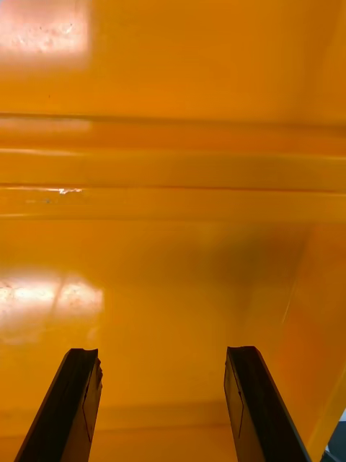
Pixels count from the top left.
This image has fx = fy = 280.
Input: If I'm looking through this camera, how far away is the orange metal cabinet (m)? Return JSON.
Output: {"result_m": 0.116}
